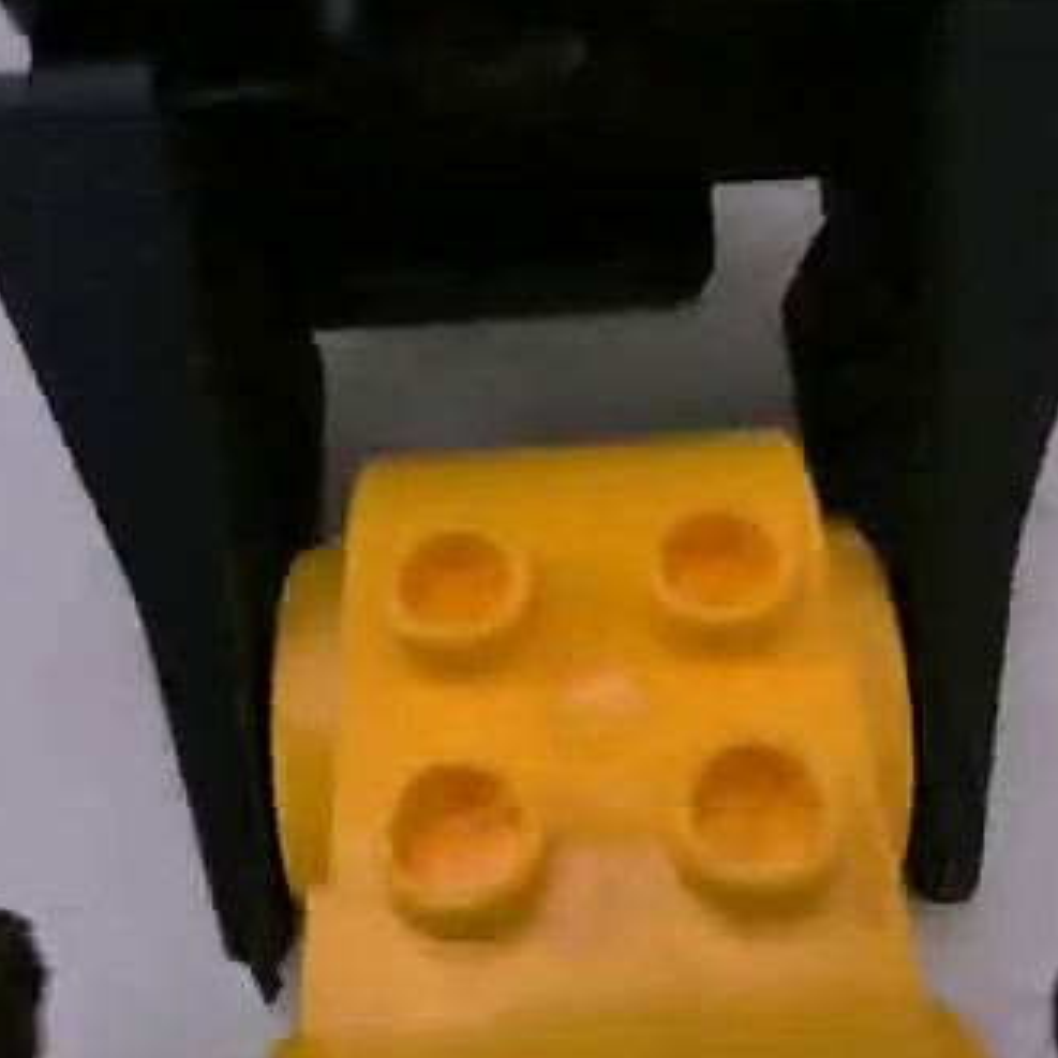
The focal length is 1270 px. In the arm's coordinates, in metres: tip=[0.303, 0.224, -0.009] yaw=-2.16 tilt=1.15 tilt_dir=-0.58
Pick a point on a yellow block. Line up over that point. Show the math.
Yellow block: at (622, 1021)
Where the gripper would land: (559, 975)
Gap right in the picture ~ 0.004 m
Gap up in the picture ~ -0.012 m
Picture right, in the arm's axes = (cos(yaw), sin(yaw)) = (cos(-2.16), sin(-2.16)) = (-0.556, -0.831)
Picture up, in the arm's axes = (-sin(yaw), cos(yaw)) = (0.831, -0.556)
Move = gap right * picture right + gap up * picture up = 0.004 * (-0.556, -0.831) + (-0.012) * (0.831, -0.556) = (-0.012, 0.003) m
Target = tip + move = (0.303, 0.224) + (-0.012, 0.003) = (0.291, 0.227) m
Length of the move = sqrt((-0.012)**2 + 0.003**2) = 0.012 m
Already lined up (within 0.02 m)? 0.012 < 0.02, so yes
